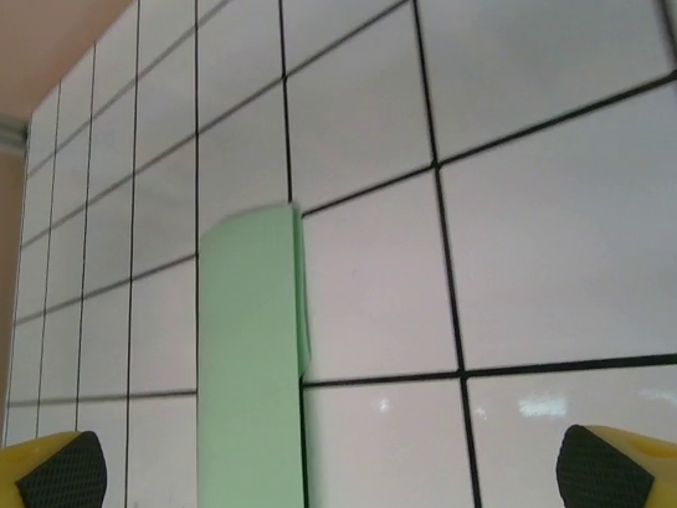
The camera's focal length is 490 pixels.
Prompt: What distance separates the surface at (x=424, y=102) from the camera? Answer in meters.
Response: 0.255

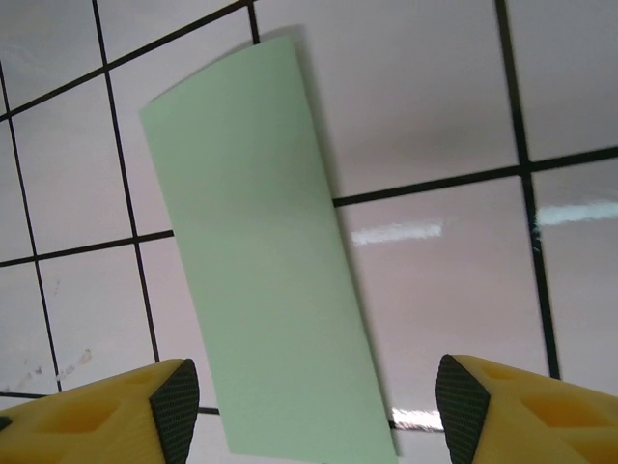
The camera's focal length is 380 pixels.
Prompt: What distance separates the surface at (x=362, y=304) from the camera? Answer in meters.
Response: 0.168

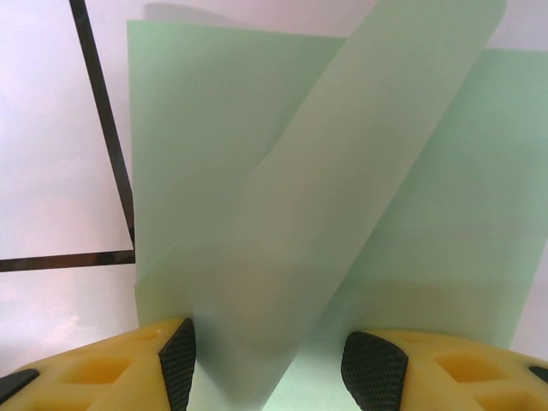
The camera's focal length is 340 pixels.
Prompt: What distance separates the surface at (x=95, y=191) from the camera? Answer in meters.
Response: 0.078

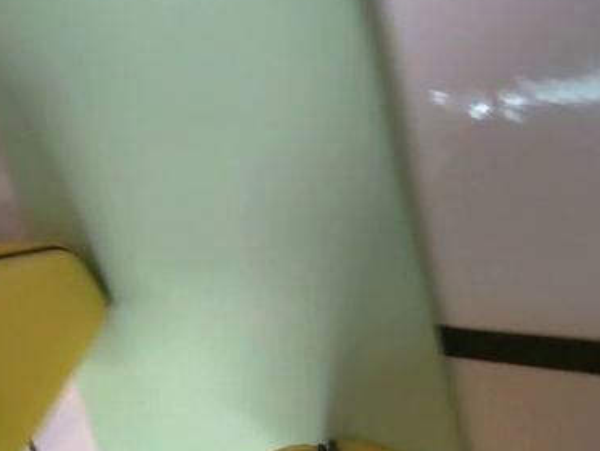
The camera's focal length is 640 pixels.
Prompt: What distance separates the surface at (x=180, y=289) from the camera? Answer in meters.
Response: 0.106

